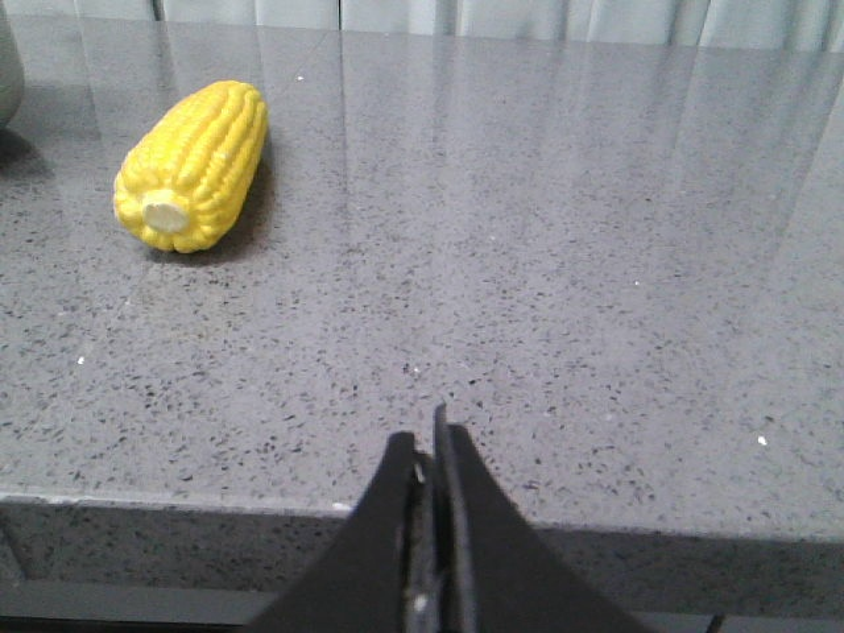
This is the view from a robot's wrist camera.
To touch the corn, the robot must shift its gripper 9.9 centimeters to the left, 2.4 centimeters up and 16.3 centimeters forward.
